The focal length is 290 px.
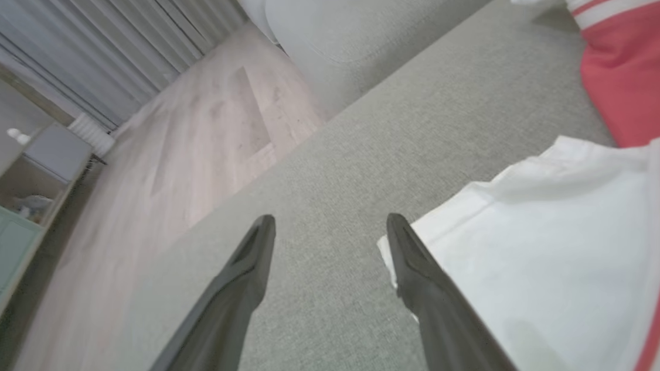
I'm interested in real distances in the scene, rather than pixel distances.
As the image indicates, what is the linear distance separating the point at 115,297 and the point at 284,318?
122.5 centimetres

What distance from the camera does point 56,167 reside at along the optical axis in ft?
6.30

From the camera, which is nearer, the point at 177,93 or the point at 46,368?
the point at 46,368

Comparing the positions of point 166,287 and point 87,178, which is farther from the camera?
point 87,178

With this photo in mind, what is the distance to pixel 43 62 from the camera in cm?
269.7

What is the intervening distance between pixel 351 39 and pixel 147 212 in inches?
52.20

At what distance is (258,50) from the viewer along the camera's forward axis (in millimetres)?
2085

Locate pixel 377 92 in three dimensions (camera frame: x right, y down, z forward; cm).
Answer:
(4.8, -9.6, 29.8)

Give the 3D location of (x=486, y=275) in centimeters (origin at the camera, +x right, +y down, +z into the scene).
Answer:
(7.4, 4.3, 13.1)

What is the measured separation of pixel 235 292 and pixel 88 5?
3.76m

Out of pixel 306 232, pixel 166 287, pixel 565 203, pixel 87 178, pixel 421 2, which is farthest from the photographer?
pixel 87 178

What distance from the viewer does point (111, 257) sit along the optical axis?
1.27 meters

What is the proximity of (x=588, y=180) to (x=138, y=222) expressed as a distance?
1597 mm

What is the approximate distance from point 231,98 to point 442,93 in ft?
5.61

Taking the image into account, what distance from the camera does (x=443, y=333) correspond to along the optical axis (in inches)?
2.56

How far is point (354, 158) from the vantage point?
0.24m

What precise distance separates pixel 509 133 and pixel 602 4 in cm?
8.2

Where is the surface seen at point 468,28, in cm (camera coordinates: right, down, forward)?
(13.5, -15.3, 28.1)

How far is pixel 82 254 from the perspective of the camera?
57.47 inches

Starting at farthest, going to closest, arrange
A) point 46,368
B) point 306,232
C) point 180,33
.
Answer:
point 180,33 → point 46,368 → point 306,232

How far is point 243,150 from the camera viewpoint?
1.24 m

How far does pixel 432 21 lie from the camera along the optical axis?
428 millimetres

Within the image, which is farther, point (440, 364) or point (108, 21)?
point (108, 21)
